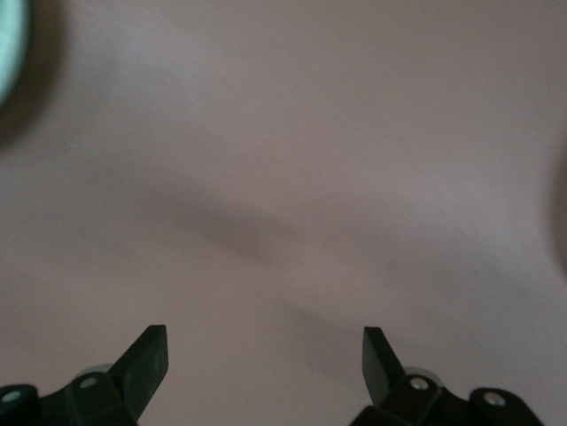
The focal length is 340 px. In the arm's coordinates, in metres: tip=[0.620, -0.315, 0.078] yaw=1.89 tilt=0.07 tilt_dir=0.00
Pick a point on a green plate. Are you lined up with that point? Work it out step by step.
Green plate: at (20, 27)
Going straight down, the gripper lands at: (274, 285)
Error right in the picture: about -0.142 m
Error up in the picture: about 0.168 m
Picture right, in the arm's axes = (cos(yaw), sin(yaw)) = (cos(1.89), sin(1.89)) = (-0.314, 0.949)
Picture up, in the arm's axes = (-sin(yaw), cos(yaw)) = (-0.949, -0.314)
Move = error right * picture right + error up * picture up = -0.142 * (-0.314, 0.949) + 0.168 * (-0.949, -0.314) = (-0.115, -0.188) m
Goal = tip + move = (0.620, -0.315) + (-0.115, -0.188) = (0.505, -0.503) m
Length of the move = sqrt((-0.115)^2 + (-0.188)^2) = 0.220 m
Lined up (within 0.02 m)? 0.220 >= 0.02, so no
